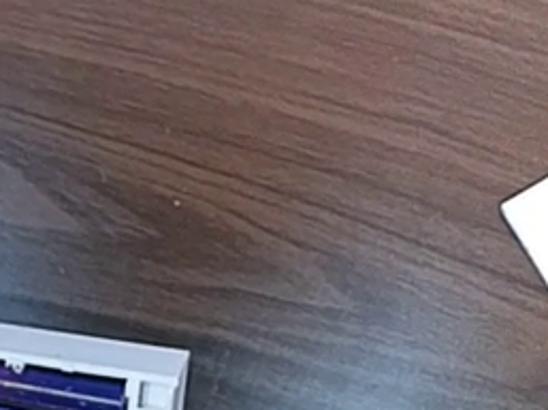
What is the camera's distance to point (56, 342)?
16.5 cm

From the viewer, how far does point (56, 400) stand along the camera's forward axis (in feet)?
0.518

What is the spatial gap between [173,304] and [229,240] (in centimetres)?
2.4

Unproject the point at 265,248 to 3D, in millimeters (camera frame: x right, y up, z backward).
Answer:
(-2, -12, -204)

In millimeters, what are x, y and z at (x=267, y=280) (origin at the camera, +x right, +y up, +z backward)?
(-2, -21, -200)

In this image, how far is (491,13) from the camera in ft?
0.773

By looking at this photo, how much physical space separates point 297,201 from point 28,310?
0.274 ft

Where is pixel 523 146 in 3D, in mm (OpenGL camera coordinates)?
(77, 19, -216)

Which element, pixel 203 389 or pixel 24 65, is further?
pixel 24 65

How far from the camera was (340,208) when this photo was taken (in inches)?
8.21

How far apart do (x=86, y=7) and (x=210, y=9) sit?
1.71 inches

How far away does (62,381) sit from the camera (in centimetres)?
15.9

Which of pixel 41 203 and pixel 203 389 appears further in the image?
pixel 41 203

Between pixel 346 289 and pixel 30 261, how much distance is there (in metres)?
0.092

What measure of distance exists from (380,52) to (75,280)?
4.69 inches

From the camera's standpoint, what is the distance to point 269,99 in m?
0.223

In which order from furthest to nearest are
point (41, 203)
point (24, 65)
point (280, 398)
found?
point (24, 65)
point (41, 203)
point (280, 398)

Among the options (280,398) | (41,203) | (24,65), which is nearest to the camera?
(280,398)

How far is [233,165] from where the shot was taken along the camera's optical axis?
0.704ft

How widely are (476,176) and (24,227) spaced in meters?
0.136

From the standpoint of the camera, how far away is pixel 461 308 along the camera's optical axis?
19.6 cm

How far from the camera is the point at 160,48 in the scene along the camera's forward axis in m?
0.233
